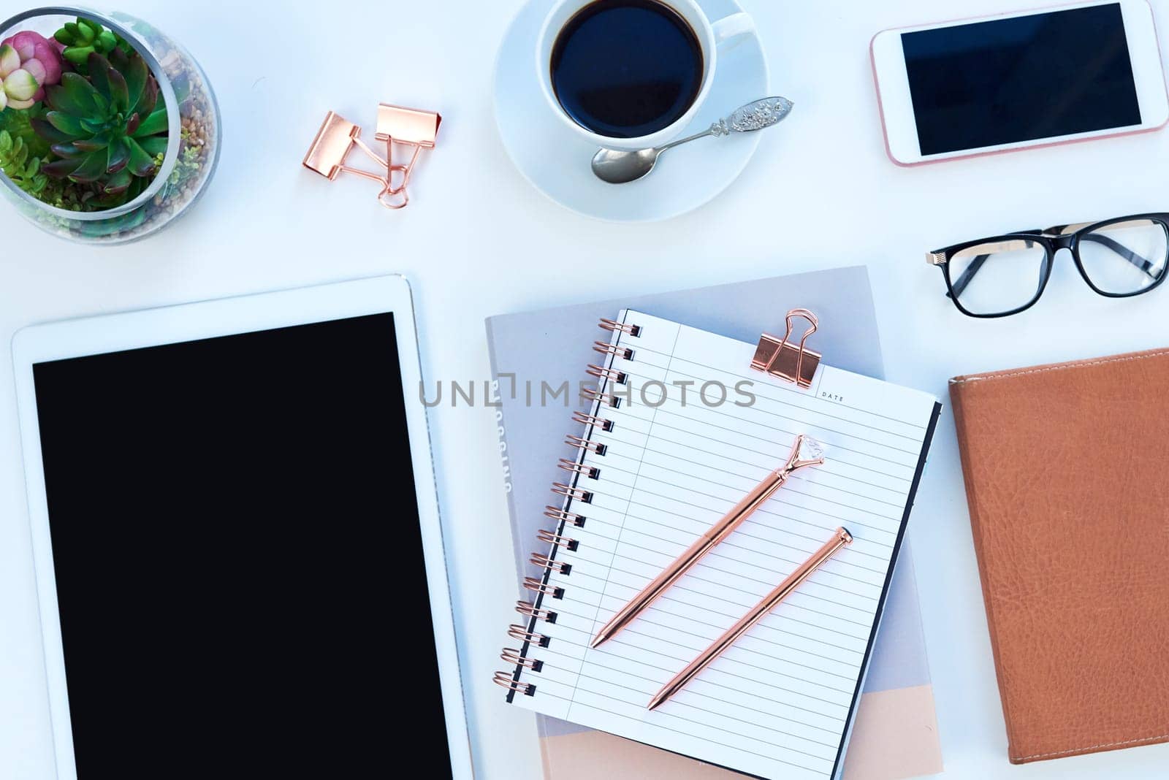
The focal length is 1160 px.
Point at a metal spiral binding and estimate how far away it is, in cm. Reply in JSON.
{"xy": [565, 515], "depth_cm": 56.8}
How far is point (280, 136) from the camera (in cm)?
58.9
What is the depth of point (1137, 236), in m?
0.599
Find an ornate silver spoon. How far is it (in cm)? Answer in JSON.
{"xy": [649, 158], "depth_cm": 56.4}
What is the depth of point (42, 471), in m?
0.578
